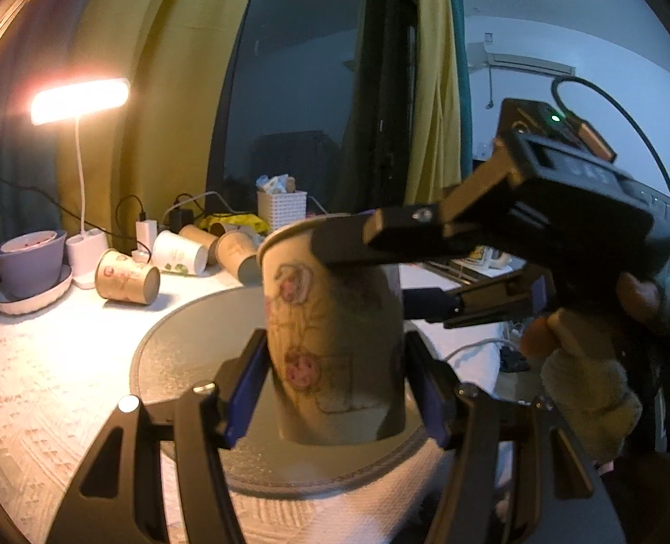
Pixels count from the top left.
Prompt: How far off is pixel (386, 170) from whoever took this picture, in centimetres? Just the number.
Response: 119.4

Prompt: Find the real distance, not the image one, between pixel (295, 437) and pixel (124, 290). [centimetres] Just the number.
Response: 31.0

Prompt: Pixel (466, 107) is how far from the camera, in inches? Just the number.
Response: 41.4

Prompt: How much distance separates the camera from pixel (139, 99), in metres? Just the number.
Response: 0.308

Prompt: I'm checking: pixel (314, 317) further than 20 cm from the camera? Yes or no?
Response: No.

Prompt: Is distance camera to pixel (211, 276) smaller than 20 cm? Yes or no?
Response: No.

